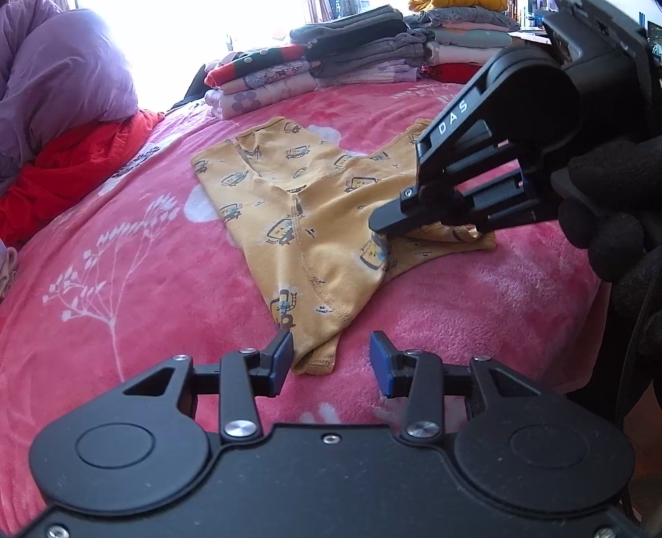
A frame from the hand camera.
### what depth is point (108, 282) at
approximately 9.5 inches

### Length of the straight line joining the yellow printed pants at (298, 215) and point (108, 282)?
approximately 7.8 inches

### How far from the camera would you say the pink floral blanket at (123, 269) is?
approximately 9.9 inches

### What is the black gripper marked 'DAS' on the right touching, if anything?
It is touching the yellow printed garment.

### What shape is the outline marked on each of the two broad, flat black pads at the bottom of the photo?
Round, like an oval

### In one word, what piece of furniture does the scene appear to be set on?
Bed

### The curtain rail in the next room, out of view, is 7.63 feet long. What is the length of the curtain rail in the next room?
7.63 feet

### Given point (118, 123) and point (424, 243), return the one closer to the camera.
point (424, 243)

